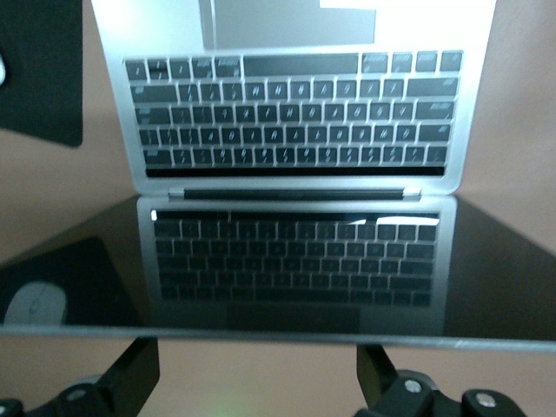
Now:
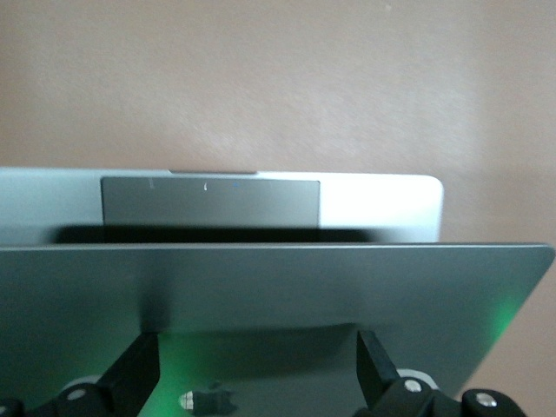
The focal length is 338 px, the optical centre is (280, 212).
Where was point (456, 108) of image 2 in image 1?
out of view
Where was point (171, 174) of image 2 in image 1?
out of view
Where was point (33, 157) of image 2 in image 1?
out of view
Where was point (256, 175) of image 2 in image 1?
out of view
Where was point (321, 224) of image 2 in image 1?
out of view
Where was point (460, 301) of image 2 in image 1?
out of view
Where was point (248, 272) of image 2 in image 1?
out of view
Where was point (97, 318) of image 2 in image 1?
out of view
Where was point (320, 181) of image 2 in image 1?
out of view
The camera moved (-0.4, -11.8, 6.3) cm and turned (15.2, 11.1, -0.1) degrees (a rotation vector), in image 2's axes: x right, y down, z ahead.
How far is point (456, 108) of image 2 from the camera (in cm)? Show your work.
Same point in image 1: out of view, so can't triangulate
Depth by eye ≈ 22.8 cm
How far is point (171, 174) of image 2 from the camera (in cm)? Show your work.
Same point in image 1: out of view, so can't triangulate
Depth by eye ≈ 20.8 cm
